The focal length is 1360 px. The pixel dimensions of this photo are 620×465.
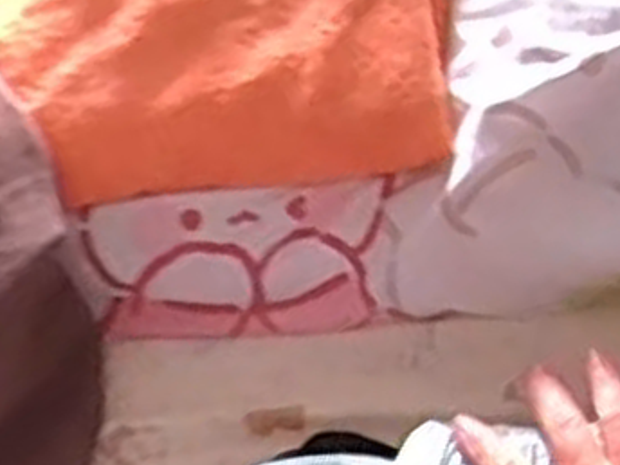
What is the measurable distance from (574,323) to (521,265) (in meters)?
0.039

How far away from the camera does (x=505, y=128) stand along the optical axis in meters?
0.660

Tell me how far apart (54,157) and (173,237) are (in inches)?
2.68

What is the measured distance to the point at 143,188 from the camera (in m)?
0.694

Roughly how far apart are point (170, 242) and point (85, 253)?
0.134ft

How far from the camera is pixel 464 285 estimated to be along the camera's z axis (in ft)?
2.211

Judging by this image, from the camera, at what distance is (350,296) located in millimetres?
683

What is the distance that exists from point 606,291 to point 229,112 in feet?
0.667

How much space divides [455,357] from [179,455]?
0.462ft

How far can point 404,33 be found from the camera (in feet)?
2.218

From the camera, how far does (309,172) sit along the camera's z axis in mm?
681

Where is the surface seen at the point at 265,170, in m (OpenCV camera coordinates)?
(-0.021, -0.031, 0.685)

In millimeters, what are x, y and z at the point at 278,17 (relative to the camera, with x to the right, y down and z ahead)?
(-15, -106, 684)

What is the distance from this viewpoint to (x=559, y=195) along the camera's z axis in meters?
0.657

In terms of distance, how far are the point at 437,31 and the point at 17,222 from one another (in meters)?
0.219

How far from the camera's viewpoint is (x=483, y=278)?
0.672 meters

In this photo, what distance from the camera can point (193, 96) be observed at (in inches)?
26.50

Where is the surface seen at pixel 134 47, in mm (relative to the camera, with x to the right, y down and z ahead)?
(-83, -89, 679)
